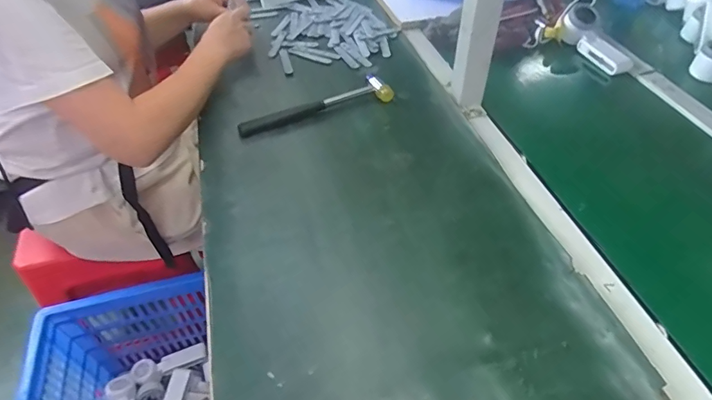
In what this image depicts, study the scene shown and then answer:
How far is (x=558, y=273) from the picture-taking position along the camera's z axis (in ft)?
1.568

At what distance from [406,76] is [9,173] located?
65.2cm

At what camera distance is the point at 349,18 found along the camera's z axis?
0.923 m

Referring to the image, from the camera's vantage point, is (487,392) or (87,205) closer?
(487,392)

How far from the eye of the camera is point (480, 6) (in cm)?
59.2

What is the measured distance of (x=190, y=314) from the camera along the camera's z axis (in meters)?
0.974

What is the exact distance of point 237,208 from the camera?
568 mm

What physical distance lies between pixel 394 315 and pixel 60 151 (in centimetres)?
57.2

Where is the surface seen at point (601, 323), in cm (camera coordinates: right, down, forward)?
(24.8, 12.5, 43.4)

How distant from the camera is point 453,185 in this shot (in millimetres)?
599

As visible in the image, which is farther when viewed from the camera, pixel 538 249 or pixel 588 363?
pixel 538 249

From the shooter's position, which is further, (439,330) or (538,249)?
(538,249)

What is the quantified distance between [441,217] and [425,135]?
6.20 inches

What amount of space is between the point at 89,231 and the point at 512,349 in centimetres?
72.7

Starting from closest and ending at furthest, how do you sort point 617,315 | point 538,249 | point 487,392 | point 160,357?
point 487,392, point 617,315, point 538,249, point 160,357

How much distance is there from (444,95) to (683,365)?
0.483 m

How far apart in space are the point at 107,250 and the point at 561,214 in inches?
30.70

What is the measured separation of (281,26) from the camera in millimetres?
917

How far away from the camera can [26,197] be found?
2.355 ft

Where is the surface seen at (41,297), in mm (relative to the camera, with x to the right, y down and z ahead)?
(-625, 195, 885)

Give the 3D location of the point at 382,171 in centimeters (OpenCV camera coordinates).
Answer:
(3.8, -4.0, 62.2)

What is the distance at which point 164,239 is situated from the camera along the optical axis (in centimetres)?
82.5

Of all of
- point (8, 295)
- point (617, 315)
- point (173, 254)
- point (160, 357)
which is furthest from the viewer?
point (8, 295)
